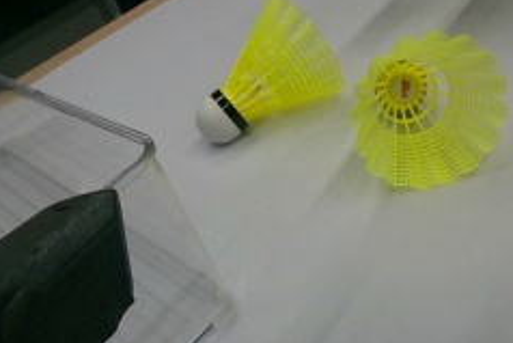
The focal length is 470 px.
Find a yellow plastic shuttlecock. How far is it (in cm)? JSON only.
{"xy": [430, 91], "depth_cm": 22.4}
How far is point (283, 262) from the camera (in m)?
0.200
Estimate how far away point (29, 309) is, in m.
0.064
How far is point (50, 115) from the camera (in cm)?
18.0
